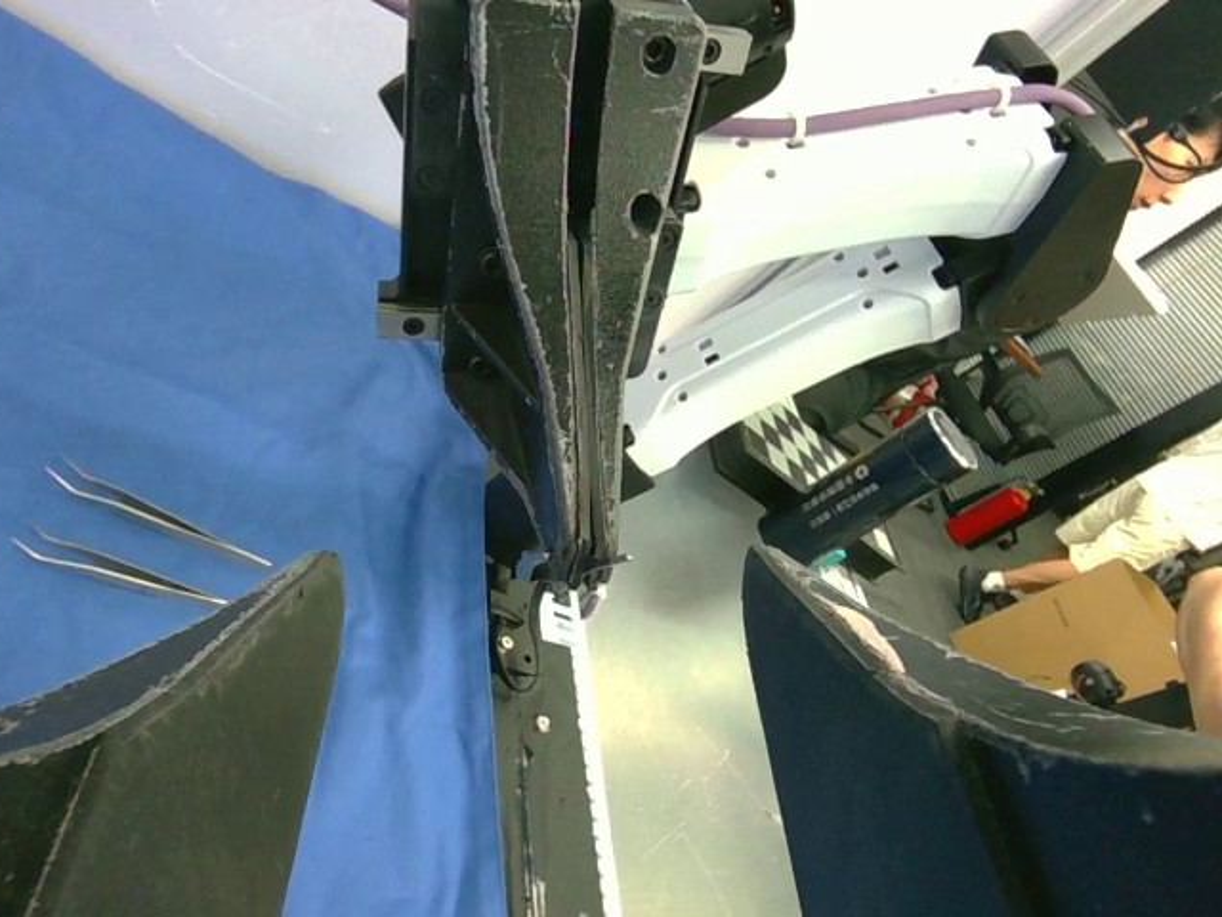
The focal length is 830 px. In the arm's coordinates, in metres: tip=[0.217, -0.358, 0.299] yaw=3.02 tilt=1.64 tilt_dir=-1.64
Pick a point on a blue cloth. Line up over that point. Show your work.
Blue cloth: at (73, 291)
Spot straight below the gripper: below the image
Gap right in the image ~ -0.126 m
Gap up in the image ~ 0.303 m
Image right, in the arm's axes = (cos(yaw), sin(yaw)) = (cos(3.02), sin(3.02)) = (-0.993, 0.121)
Image up, in the arm's axes = (-sin(yaw), cos(yaw)) = (-0.121, -0.993)
Move = gap right * image right + gap up * image up = -0.126 * (-0.993, 0.121) + 0.303 * (-0.121, -0.993) = (0.088, -0.316) m
New position = tip + move = (0.217, -0.358) + (0.088, -0.316) = (0.305, -0.674) m
Length of the move = sqrt(0.088**2 + (-0.316)**2) = 0.328 m
Already lined up (within 0.02 m)? 0.328 >= 0.02, so no
